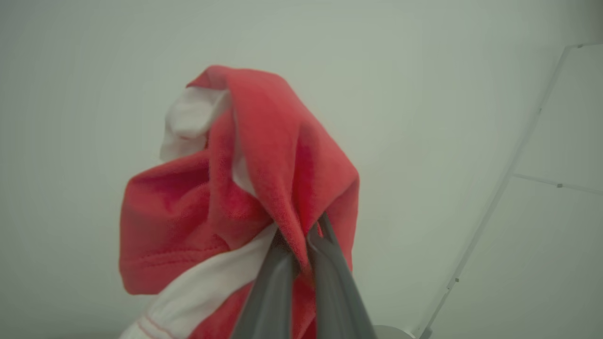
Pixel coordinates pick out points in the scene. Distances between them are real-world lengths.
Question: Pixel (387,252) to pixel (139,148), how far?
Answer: 73.1 cm

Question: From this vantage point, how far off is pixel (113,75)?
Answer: 40.8 cm

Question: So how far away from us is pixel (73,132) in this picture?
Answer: 40.6 cm

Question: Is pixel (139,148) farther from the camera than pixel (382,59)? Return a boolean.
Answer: False

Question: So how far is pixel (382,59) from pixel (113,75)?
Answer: 55.8 cm

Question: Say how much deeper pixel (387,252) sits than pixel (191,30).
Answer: 32.4 cm

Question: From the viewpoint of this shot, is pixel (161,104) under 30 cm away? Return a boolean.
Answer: False

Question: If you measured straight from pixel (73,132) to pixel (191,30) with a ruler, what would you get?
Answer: 28.4 cm

